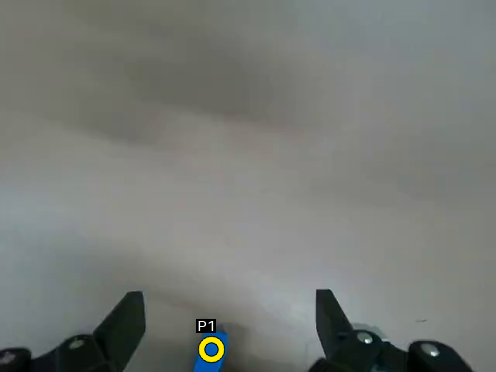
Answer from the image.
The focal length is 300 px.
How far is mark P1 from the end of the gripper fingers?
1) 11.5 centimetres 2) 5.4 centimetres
1
